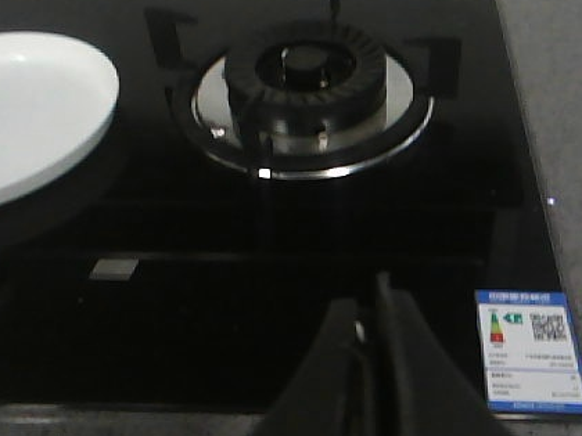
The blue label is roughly 4.7 cm across.
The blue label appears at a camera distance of 32.7 cm.
